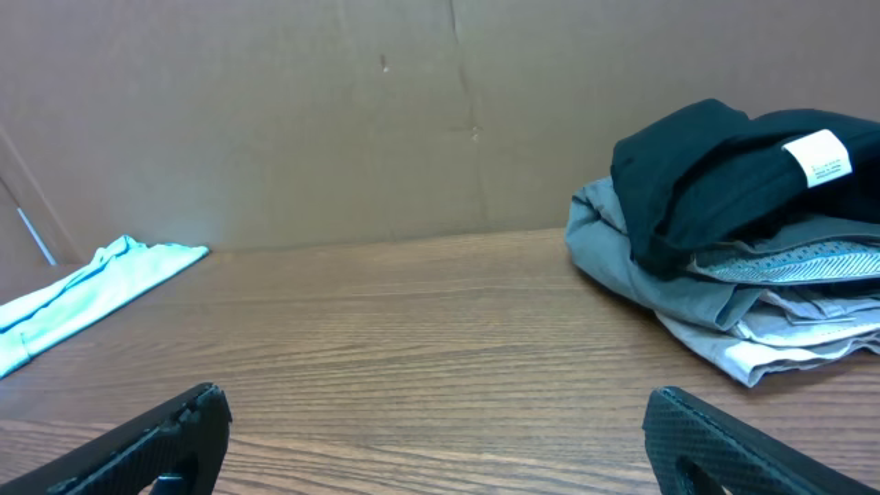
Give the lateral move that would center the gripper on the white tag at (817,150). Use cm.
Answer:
24.4 cm to the right.
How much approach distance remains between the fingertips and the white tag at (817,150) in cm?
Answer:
21.4 cm.
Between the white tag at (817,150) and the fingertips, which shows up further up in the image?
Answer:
The white tag at (817,150).
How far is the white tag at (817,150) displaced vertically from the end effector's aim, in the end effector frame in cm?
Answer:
0.9 cm up.
